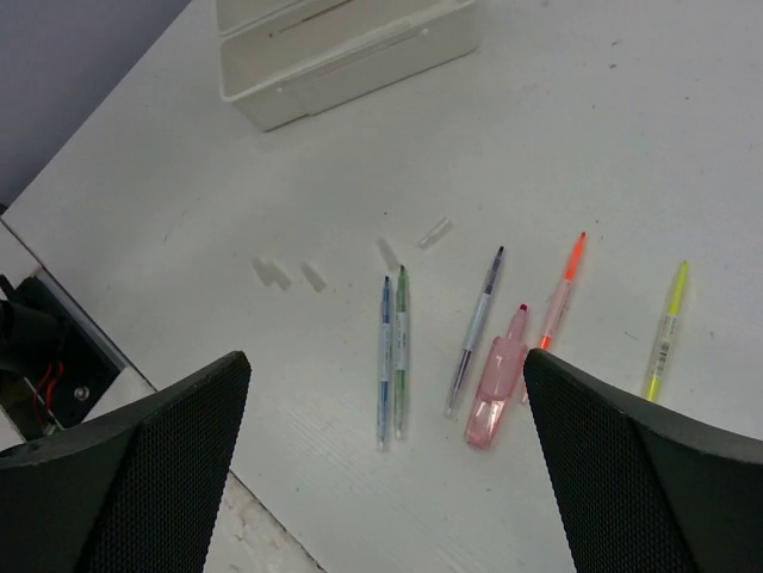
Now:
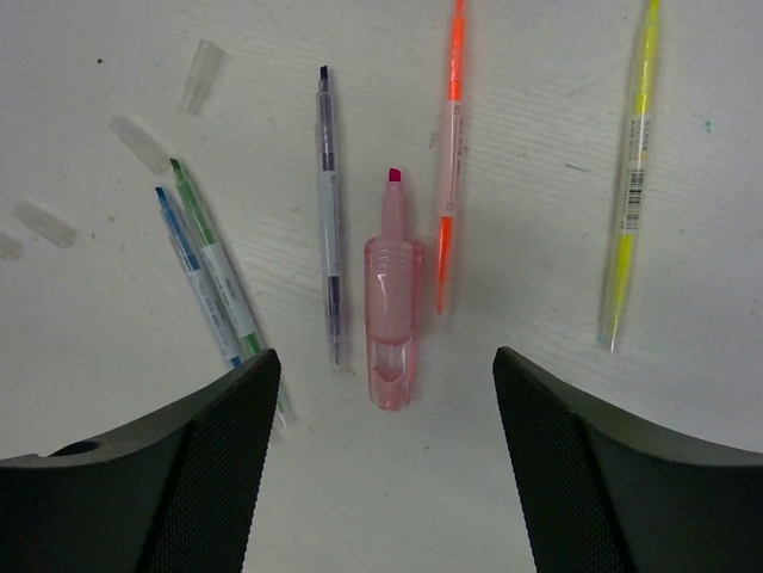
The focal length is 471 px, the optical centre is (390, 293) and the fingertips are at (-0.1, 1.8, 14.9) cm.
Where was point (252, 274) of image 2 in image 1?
[417, 339]
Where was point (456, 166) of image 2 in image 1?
[559, 312]
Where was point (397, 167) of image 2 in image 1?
[526, 304]
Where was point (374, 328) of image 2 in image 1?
[484, 387]
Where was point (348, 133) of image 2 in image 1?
[504, 280]
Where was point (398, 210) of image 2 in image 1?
[520, 326]
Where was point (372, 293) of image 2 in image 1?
[489, 366]
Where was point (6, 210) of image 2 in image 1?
[294, 263]
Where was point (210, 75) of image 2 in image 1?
[440, 234]
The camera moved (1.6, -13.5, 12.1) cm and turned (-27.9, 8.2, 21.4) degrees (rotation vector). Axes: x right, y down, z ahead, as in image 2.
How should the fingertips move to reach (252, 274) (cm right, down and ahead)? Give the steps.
In image 1: (417, 339)
Lens distortion: small
Without the rotation = (417, 339) rotated by (27.9, -8.2, -21.4) degrees = (320, 104)
Disparity in y = 104 - 274 = -170 px
Pixels from centre = 104 - 293 = -189 px
Depth = (focal length * move down - pixels from centre * move ahead) / disparity = (471 * (-13.5) - (-189) * 12.1) / (-170) = (-6358.5 - (-2286.9)) / (-170) = -4071.6 / (-170) = 24.0 cm
Right of the camera = (x - centre x) * depth / focal length = (252 - 390) * 24.0 / 471 = -7.0 cm
Down from the camera = (y - centre y) * depth / focal length = (274 - 293) * 24.0 / 471 = -1.0 cm
From the fingertips = (right, down, depth) - fingertips = (-7.0, -1.0, 24.0) - (-0.1, 1.8, 14.9) = (-6.9, -2.8, 9.1) cm
If I closed now, would that point be between the fingertips? no
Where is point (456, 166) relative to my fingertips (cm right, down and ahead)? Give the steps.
In image 1: (559, 312)
Lens distortion: small
Without the rotation = (559, 312) rotated by (27.9, -8.2, -21.4) degrees = (453, 17)
Disparity in y = 17 - 166 = -149 px
Pixels from centre = 17 - 293 = -276 px
Depth = (focal length * move down - pixels from centre * move ahead) / disparity = (471 * (-13.5) - (-276) * 12.1) / (-149) = (-6358.5 - (-3339.6)) / (-149) = -3018.9 / (-149) = 20.3 cm
Right of the camera = (x - centre x) * depth / focal length = (456 - 390) * 20.3 / 471 = 2.8 cm
Down from the camera = (y - centre y) * depth / focal length = (166 - 293) * 20.3 / 471 = -5.5 cm
From the fingertips = (right, down, depth) - fingertips = (2.8, -5.5, 20.3) - (-0.1, 1.8, 14.9) = (2.9, -7.3, 5.4) cm
If I closed now, would that point be between the fingertips? no
